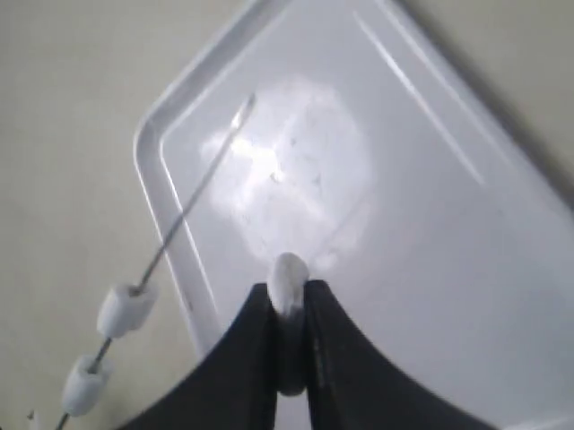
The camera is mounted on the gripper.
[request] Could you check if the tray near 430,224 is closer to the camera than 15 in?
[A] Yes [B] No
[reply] A
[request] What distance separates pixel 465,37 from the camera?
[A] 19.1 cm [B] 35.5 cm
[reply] A
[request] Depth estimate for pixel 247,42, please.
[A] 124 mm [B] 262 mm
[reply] B
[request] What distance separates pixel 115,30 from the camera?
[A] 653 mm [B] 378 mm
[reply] B
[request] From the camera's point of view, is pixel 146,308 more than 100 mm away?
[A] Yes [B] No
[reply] A
